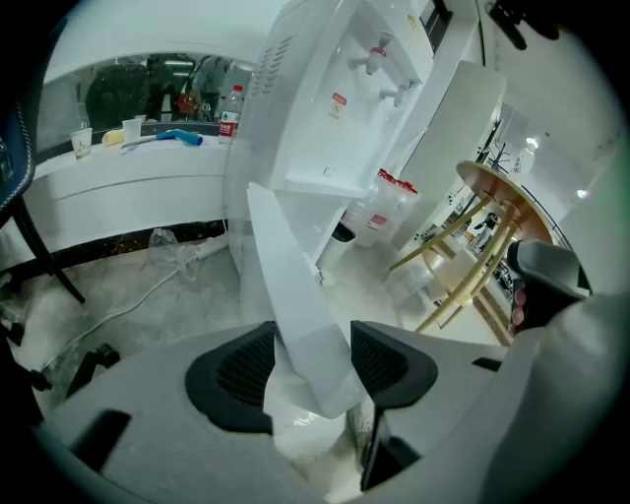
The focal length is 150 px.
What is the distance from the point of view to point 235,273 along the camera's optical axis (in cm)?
52.9

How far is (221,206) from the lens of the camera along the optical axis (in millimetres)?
534

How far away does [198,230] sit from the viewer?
53.7 cm

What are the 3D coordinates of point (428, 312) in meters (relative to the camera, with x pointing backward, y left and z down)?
(-0.769, -0.731, 0.412)

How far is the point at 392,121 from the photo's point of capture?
10.58 inches

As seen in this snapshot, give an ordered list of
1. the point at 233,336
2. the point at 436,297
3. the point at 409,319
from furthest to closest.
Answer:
1. the point at 436,297
2. the point at 409,319
3. the point at 233,336

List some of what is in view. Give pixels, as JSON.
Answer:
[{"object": "door", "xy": [294, 295]}]

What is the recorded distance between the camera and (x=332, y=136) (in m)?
0.243

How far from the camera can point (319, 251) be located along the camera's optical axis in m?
0.572

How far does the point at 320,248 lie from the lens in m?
0.564

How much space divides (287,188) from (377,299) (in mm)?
689

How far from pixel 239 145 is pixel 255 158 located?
0.139 m

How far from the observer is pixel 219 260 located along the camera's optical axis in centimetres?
53.6

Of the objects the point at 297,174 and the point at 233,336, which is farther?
the point at 297,174

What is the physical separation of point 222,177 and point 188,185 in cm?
12.6

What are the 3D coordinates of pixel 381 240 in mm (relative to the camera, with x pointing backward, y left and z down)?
(-1213, -576, -67)

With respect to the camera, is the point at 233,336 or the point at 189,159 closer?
the point at 233,336

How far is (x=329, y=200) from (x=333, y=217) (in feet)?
0.180
